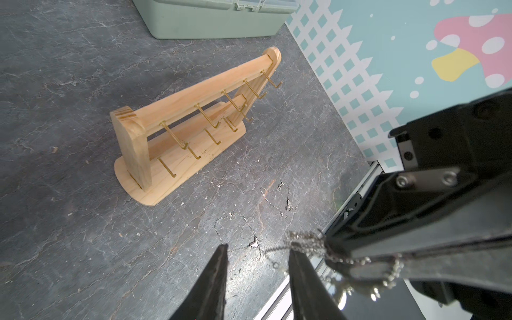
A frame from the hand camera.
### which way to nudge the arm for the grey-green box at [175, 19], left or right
Easy: left.

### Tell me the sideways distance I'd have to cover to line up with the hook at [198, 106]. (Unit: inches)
Maybe 2.5 inches left.

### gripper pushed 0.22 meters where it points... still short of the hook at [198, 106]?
no

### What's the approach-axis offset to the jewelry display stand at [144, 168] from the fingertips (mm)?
Estimated 110 millimeters.

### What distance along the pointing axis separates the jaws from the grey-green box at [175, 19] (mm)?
Still 372 millimeters.

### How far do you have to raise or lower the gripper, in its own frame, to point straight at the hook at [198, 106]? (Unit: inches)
Shift 1.8 inches up.

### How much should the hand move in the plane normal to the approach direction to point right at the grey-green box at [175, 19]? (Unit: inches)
It's 6.5 inches left and 6.1 inches up.

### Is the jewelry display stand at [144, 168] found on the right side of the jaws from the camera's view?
no

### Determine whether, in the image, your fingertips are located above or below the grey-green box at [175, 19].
The fingertips appear below the grey-green box at [175, 19] in the image.

